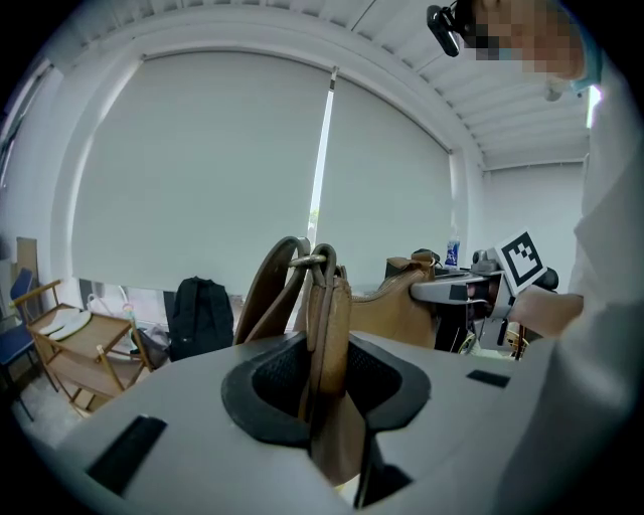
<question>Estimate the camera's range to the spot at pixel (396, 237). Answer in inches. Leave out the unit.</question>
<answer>47.2</answer>
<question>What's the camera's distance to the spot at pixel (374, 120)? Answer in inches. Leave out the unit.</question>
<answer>40.5</answer>
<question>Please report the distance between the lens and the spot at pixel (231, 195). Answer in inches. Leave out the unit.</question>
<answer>29.1</answer>
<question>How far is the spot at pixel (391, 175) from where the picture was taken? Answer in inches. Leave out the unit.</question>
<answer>44.6</answer>
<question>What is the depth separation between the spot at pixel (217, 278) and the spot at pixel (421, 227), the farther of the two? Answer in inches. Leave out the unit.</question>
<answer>22.8</answer>
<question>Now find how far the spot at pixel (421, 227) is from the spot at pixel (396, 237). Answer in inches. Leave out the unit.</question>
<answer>15.4</answer>
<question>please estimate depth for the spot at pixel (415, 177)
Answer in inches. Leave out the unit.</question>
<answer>49.5</answer>
